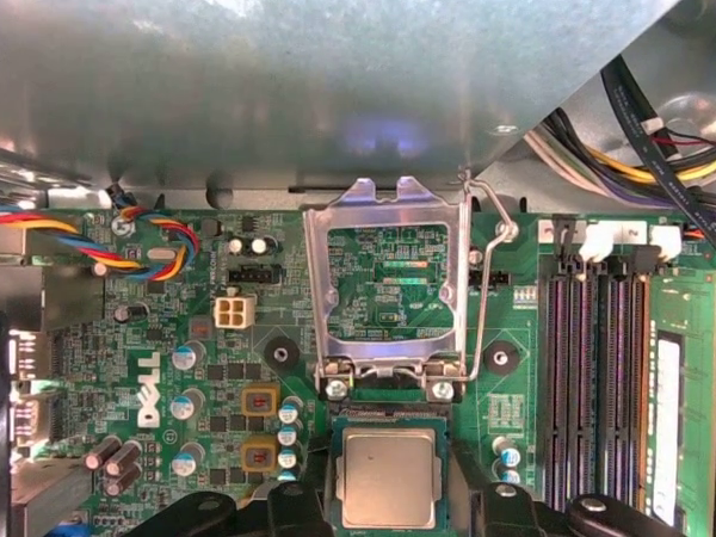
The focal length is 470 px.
### I'm trying to tell which is farther from the camera, the spot at (90, 211) or the spot at (450, 96).
spot at (90, 211)

### How far off is the spot at (146, 226) from whoever took this picture (millimetres)? Just the number.
165

### Give the depth of the spot at (140, 187) relative to the camera. In millimetres, please. Just the number.
170

### Kindly provide the distance between the spot at (146, 226) and the spot at (60, 215). In millimetres, please. Just the number.
29

### Taking depth into account, what's the distance between the spot at (140, 187) and the spot at (90, 211) (millimetres)? Just the number.
19

### Between the spot at (450, 96) and the spot at (683, 92), what's the distance (millimetres)? Just the number.
146

